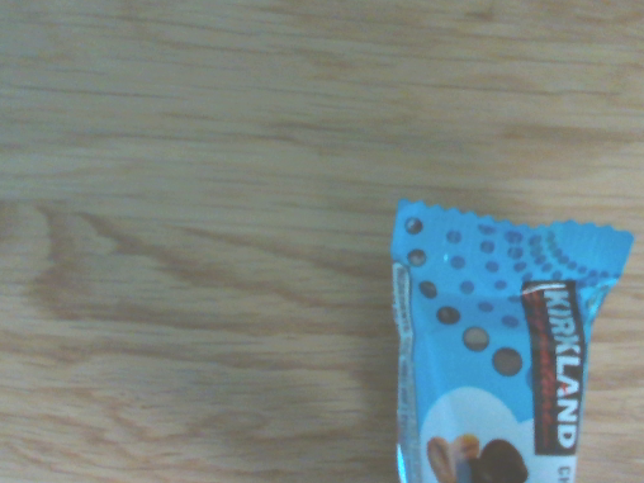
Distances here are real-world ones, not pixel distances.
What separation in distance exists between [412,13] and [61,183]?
83mm

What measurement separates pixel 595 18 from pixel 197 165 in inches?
3.62

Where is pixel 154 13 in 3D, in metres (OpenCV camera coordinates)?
(-0.035, -0.048, 0.162)

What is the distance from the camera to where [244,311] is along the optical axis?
0.521 ft

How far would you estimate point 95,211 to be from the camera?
15.8 centimetres

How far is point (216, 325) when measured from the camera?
0.519ft

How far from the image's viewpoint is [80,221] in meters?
0.16

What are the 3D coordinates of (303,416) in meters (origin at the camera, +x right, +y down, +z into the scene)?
(-0.004, 0.036, 0.158)

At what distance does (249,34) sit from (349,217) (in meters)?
0.04

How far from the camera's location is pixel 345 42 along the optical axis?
0.541 ft

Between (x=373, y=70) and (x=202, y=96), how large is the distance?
0.121 feet

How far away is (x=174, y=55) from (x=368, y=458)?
9.3 centimetres

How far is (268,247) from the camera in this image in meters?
0.16

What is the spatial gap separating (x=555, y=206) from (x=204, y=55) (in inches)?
3.20

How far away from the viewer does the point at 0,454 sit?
6.02 inches

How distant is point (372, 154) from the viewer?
0.537ft

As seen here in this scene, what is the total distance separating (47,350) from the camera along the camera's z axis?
0.508ft

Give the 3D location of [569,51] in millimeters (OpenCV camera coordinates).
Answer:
(54, -41, 169)
